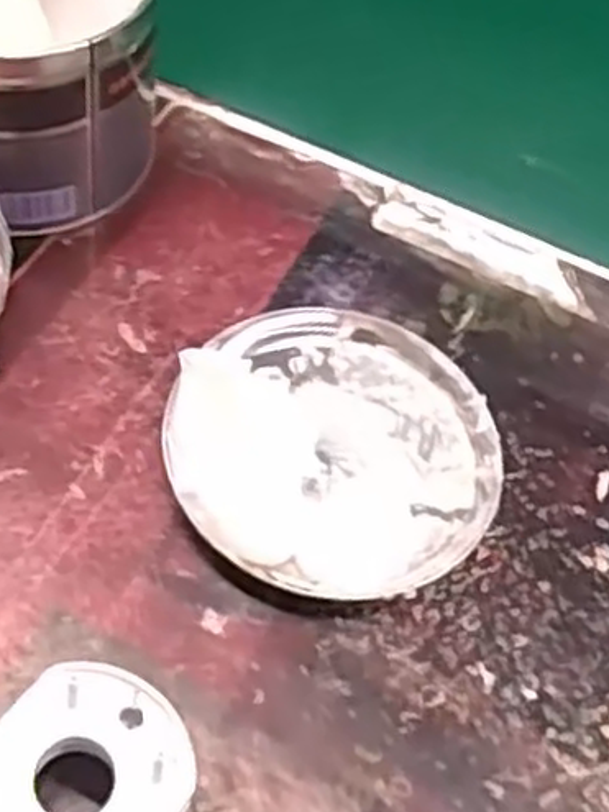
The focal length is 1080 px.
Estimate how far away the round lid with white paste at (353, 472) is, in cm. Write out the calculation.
Edge pixels: (161, 453), (502, 453)
Real size ≈ 13.3 cm
Apparent size = 502 - 161 = 341 px
Distance = focal length * real size / apparent size = 1080 * 13.3 / 341 = 42.1 cm
